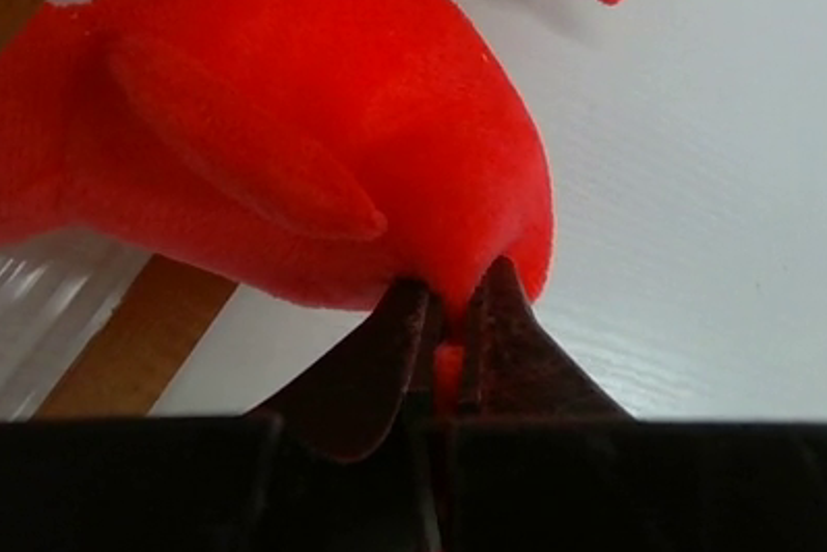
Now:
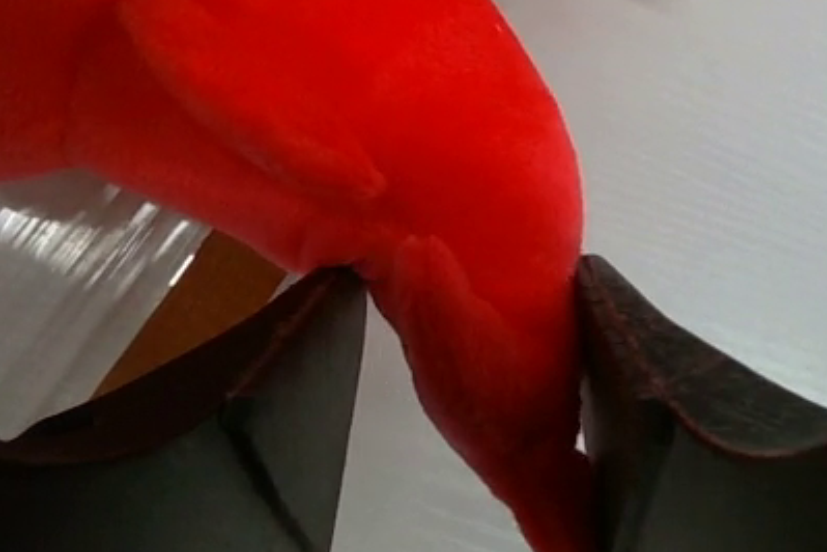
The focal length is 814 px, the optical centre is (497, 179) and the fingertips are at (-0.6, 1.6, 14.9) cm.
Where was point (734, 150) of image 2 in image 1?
[639, 175]
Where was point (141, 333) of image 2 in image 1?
[67, 380]
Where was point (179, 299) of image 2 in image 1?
[107, 348]
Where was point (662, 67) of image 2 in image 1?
[583, 99]
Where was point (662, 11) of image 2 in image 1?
[585, 43]
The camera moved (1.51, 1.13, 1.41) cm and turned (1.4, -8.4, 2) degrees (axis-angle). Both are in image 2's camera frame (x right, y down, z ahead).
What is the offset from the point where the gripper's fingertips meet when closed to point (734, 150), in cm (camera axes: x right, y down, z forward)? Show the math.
Same point in image 1: (639, 175)
Lens distortion: small
With the camera's turn undone = (639, 175) rotated by (-1.4, 8.4, -2) degrees = (766, 188)
Disparity in y = 188 - 150 = 38 px
Pixels from centre = 188 - 179 = 9 px
Depth = (focal length * move down - pixels from centre * move ahead) / disparity = (814 * 1.13 - 9 * 1.41) / 38 = (919.82 - 12.69) / 38 = 907.13 / 38 = 23.9 cm
Right of the camera = (x - centre x) * depth / focal length = (734 - 497) * 23.9 / 814 = 7.0 cm
Down from the camera = (y - centre y) * depth / focal length = (150 - 179) * 23.9 / 814 = -0.9 cm
From the fingertips = (right, down, depth) - fingertips = (7.0, -0.9, 23.9) - (-0.6, 1.6, 14.9) = (7.6, -2.5, 9.0) cm
Between the fingers? no
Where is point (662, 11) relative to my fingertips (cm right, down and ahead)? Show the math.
Same point in image 1: (585, 43)
Lens distortion: small
With the camera's turn undone = (585, 43) rotated by (-1.4, 8.4, -2) degrees = (703, 55)
Disparity in y = 55 - 11 = 44 px
Pixels from centre = 55 - 179 = -124 px
Depth = (focal length * move down - pixels from centre * move ahead) / disparity = (814 * 1.13 - (-124) * 1.41) / 44 = (919.82 - (-174.84)) / 44 = 1094.66 / 44 = 24.9 cm
Right of the camera = (x - centre x) * depth / focal length = (662 - 497) * 24.9 / 814 = 5.0 cm
Down from the camera = (y - centre y) * depth / focal length = (11 - 179) * 24.9 / 814 = -5.1 cm
From the fingertips = (right, down, depth) - fingertips = (5.0, -5.1, 24.9) - (-0.6, 1.6, 14.9) = (5.6, -6.7, 10.0) cm
Between the fingers? no
